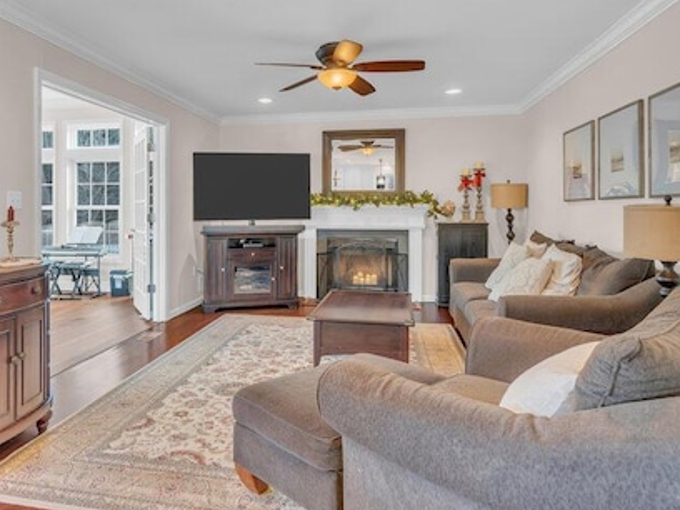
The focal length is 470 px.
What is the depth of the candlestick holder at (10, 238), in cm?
258.9
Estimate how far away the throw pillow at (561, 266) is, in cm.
322.9
